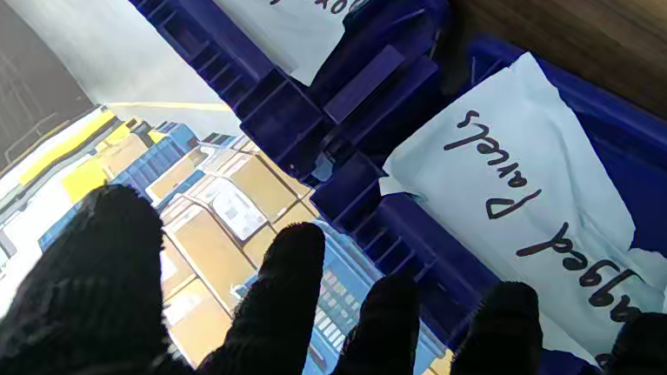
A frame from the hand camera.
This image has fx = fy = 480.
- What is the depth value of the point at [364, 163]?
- Estimated at 10 inches.
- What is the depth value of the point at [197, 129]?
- Estimated at 25 inches.
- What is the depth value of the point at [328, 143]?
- Estimated at 10 inches.
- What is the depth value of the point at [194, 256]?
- Estimated at 22 inches.
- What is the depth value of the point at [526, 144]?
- Estimated at 9 inches.
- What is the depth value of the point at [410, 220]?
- Estimated at 9 inches.
